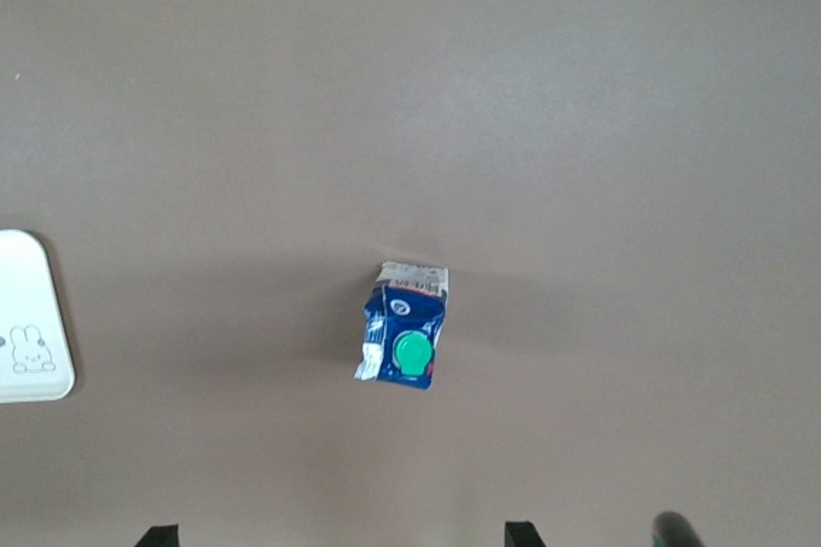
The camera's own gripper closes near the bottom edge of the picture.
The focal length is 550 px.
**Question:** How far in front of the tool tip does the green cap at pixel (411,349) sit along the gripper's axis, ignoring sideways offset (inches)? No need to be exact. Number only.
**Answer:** 11

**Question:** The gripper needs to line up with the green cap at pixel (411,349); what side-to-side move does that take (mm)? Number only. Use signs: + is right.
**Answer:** 40

